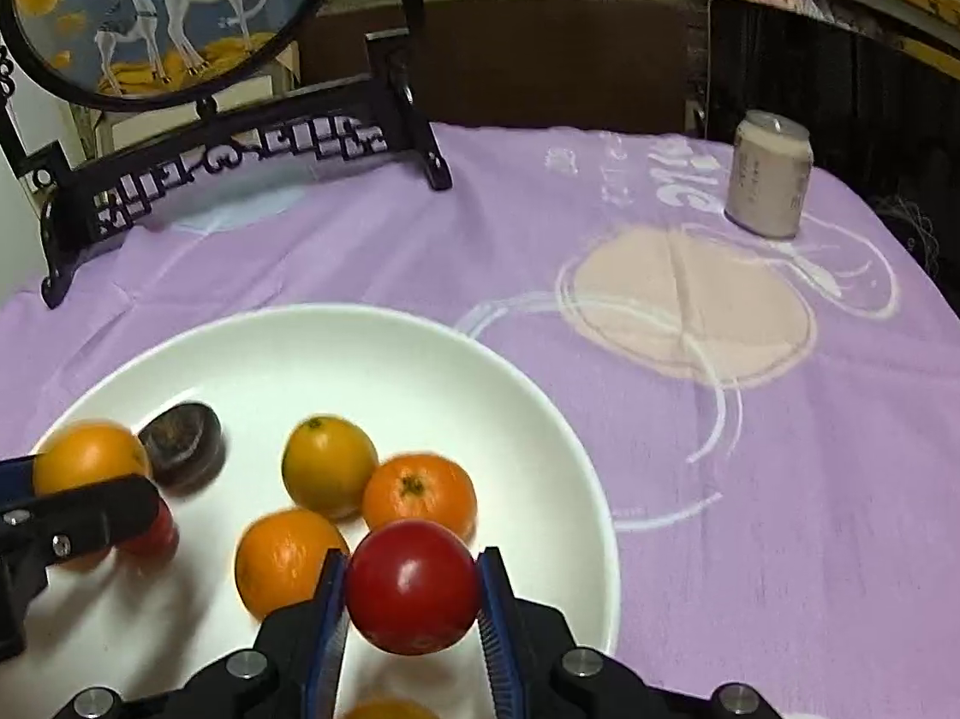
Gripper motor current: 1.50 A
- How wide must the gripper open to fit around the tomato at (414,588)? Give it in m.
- I'd put it at 0.03 meters.
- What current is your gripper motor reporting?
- 1.50 A
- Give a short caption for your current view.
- Gripper lifting red fruit above a plate
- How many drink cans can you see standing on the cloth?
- Just one
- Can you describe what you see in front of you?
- A gripper holds a shiny red tomato-like fruit over a white plate of small orange fruits and a dark round item, on a purple cloth with a can and a decorative black stand further back.
